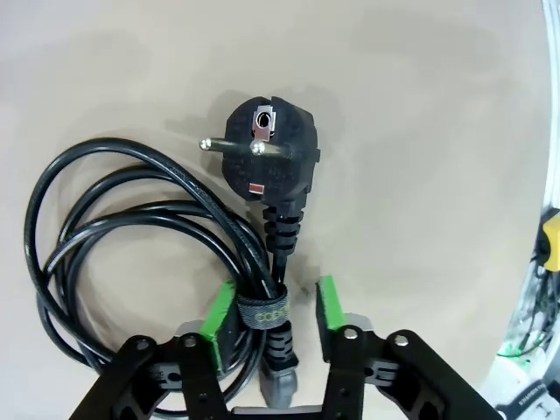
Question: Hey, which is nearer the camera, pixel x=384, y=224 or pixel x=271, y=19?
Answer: pixel x=271, y=19

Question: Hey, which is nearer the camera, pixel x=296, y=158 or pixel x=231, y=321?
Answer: pixel x=296, y=158

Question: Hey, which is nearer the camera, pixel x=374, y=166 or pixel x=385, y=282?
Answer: pixel x=374, y=166

